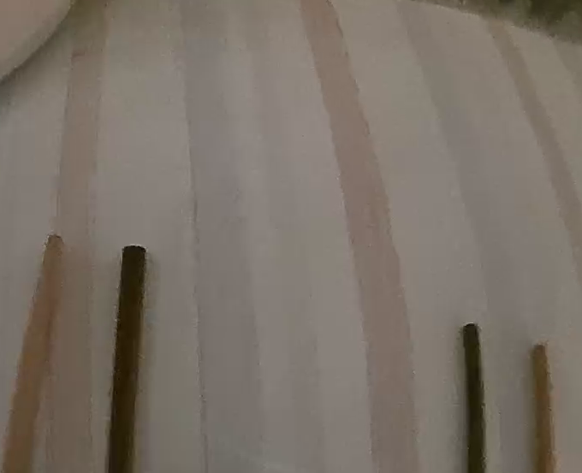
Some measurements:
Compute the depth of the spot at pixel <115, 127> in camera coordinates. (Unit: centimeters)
About 16.8 cm from the camera.
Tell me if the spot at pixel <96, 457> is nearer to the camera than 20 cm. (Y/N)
Y
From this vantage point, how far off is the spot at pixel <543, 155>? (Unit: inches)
It's 7.7 in away.
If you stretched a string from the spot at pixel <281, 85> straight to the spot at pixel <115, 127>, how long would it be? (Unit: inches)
I get 2.3 in.
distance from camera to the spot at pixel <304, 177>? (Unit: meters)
Roughly 0.169 m.
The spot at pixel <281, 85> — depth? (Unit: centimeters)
The spot at pixel <281, 85> sits about 18.6 cm away.
